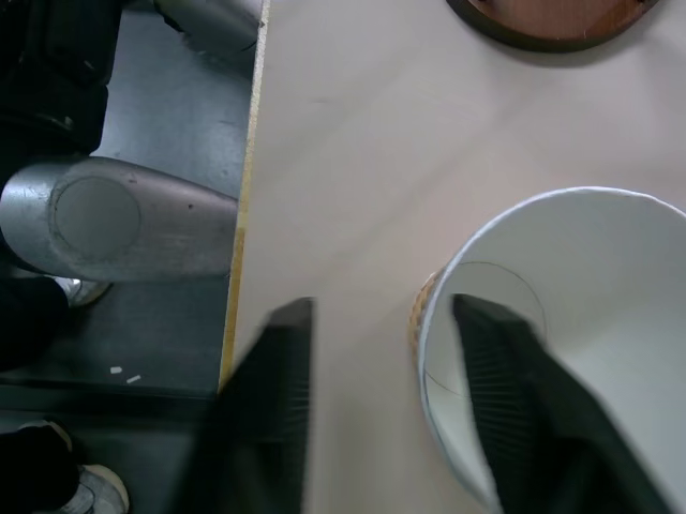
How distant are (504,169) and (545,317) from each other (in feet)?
0.212

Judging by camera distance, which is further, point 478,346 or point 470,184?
point 470,184

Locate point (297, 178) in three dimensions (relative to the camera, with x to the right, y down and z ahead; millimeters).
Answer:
(-17, -33, 180)

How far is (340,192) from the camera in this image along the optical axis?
0.589ft

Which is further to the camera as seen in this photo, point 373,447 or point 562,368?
point 373,447

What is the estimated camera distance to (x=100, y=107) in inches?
11.69

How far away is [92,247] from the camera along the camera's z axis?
0.954 feet

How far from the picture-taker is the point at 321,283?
0.178 metres

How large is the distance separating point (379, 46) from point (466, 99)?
4.4cm

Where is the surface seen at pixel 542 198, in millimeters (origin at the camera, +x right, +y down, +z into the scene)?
(55, -16, 113)

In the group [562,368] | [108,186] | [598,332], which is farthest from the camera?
[108,186]

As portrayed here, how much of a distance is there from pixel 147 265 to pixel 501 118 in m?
0.270

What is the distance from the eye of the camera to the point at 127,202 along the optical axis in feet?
1.001

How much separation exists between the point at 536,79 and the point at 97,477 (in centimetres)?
97.3

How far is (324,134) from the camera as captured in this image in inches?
7.10

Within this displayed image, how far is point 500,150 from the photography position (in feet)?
0.592

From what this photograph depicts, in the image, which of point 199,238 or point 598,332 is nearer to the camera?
point 598,332

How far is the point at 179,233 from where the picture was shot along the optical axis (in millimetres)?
342

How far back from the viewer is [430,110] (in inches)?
7.13

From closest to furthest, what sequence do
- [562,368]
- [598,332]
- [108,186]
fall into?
[562,368] → [598,332] → [108,186]

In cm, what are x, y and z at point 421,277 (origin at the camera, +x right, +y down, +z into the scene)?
(3.6, 0.9, 17.8)

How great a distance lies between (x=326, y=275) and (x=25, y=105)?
0.219 meters
